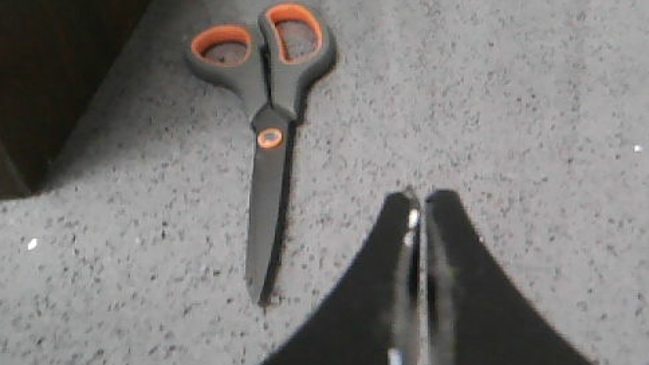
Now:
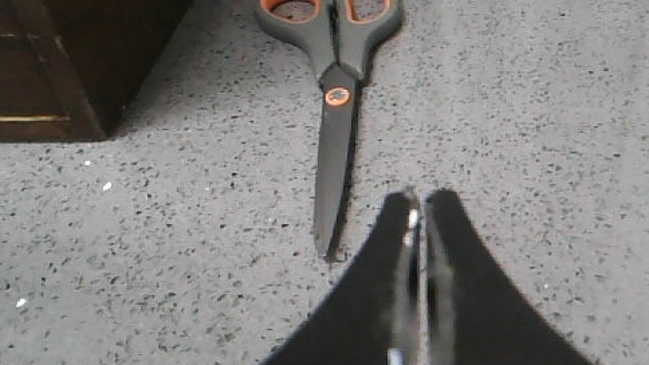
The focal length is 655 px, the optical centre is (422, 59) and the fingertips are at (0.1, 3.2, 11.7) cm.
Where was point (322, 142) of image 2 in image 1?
[255, 185]
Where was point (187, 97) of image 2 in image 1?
[115, 147]
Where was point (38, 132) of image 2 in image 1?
out of view
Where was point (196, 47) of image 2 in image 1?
[125, 95]
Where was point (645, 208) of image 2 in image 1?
[572, 229]
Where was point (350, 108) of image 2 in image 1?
[283, 148]
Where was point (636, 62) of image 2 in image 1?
[561, 87]
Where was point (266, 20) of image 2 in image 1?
[197, 65]
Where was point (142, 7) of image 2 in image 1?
[66, 58]
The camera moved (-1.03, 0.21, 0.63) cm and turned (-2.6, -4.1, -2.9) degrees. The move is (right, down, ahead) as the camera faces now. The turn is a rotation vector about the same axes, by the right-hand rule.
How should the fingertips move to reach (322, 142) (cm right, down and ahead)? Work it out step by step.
In image 1: (255, 185)
Lens distortion: small
Without the rotation = (255, 185) rotated by (2.6, 4.1, 2.9) degrees = (300, 145)
Shift in x = 300 - 322 = -22 px
Pixels from centre = 300 - 422 = -122 px
Depth = (focal length · move right - pixels from centre · move ahead) / shift = (655 · (-1.03) - (-122) · 0.63) / (-22) = (-674.65 - (-76.86)) / (-22) = -597.79 / (-22) = 27.2 cm
Right of the camera = (x - centre x) · depth / focal length = (322 - 422) · 27.2 / 655 = -4.2 cm
Down from the camera = (y - centre y) · depth / focal length = (142 - 59) · 27.2 / 655 = 3.4 cm
Offset = (right, down, depth) - fingertips = (-4.2, 3.4, 27.2) - (0.1, 3.2, 11.7) = (-4.3, 0.2, 15.5) cm
Would the fingertips close on that exact spot? no
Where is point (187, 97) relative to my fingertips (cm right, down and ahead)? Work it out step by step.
In image 1: (115, 147)
Lens distortion: small, but the point shifts too little to triangulate reliably
Estimated depth ≈ 31.3 cm
Right of the camera = (x - centre x) · depth / focal length = (187 - 422) · 31.3 / 655 = -11.2 cm
Down from the camera = (y - centre y) · depth / focal length = (97 - 59) · 31.3 / 655 = 1.8 cm
Offset = (right, down, depth) - fingertips = (-11.2, 1.8, 31.3) - (0.1, 3.2, 11.7) = (-11.3, -1.4, 19.6) cm
Would the fingertips close on that exact spot? no
